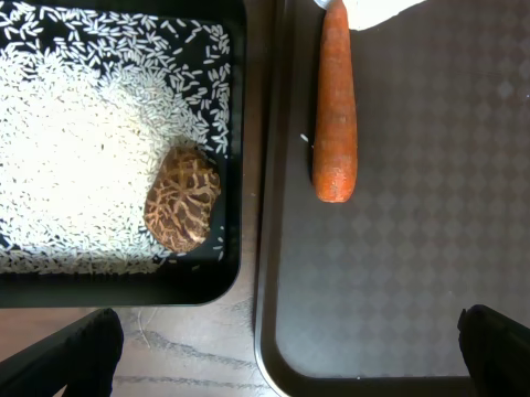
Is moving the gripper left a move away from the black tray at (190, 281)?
no
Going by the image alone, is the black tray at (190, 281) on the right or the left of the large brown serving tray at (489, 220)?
left
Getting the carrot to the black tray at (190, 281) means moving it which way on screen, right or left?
left
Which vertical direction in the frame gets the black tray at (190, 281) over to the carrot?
up
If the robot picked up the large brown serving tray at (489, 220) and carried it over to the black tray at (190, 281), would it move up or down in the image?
down
